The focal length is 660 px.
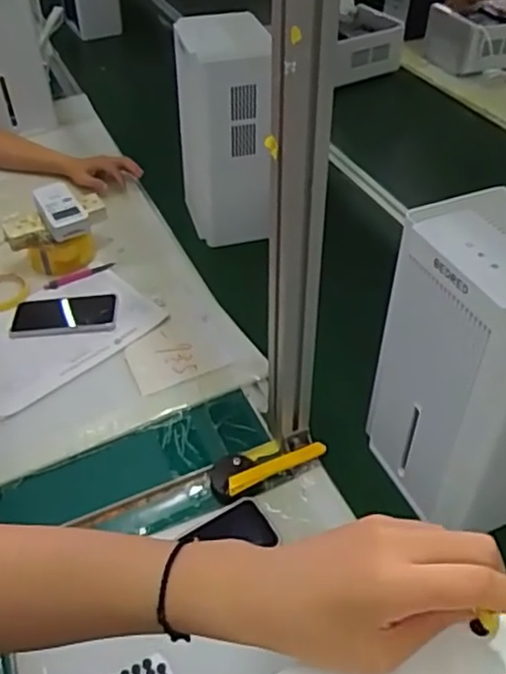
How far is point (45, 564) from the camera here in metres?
0.39

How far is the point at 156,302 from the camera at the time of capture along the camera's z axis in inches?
42.41

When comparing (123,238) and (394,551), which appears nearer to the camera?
(394,551)

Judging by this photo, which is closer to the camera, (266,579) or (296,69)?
(266,579)

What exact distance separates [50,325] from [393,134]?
94.6 cm

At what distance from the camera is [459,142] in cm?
150.5

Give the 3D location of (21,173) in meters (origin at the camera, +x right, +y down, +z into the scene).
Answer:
(-0.495, -0.350, 1.383)

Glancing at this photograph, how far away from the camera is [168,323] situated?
1032mm

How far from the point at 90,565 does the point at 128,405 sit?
0.54 meters

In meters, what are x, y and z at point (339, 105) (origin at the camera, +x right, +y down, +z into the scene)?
(0.232, -0.622, 1.723)

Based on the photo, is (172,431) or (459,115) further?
(459,115)

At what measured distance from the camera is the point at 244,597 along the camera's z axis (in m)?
0.35

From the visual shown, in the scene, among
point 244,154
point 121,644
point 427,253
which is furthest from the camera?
point 244,154

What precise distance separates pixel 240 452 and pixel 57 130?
1.02 m

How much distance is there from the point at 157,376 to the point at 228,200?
39.0 cm

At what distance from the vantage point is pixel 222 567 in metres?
0.36

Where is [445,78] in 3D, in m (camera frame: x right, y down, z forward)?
(0.519, -0.699, 1.730)

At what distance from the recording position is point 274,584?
343 mm

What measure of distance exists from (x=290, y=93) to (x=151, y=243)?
71.7 centimetres

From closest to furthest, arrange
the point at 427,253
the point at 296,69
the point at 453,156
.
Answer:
the point at 296,69 → the point at 427,253 → the point at 453,156

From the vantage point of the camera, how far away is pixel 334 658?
0.34m

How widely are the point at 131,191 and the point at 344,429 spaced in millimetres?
729

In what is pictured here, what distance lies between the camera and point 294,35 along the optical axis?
485 millimetres
